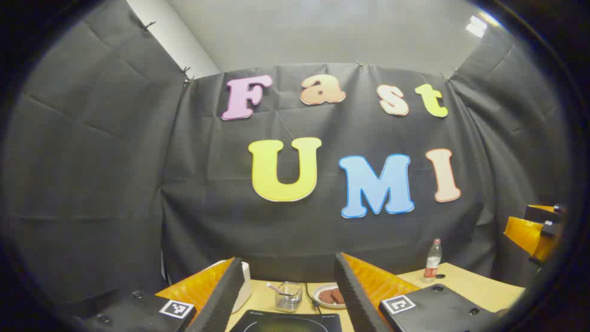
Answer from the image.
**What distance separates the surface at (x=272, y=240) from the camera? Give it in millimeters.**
Approx. 826 mm

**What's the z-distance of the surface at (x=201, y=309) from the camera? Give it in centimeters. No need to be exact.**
Approx. 6 cm

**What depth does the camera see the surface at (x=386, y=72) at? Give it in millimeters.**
Approx. 1094 mm

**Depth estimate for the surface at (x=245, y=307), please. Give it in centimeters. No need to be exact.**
Approx. 51 cm

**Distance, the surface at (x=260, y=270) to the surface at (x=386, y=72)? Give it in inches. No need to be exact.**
Approx. 63 in

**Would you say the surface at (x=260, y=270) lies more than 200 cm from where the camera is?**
No

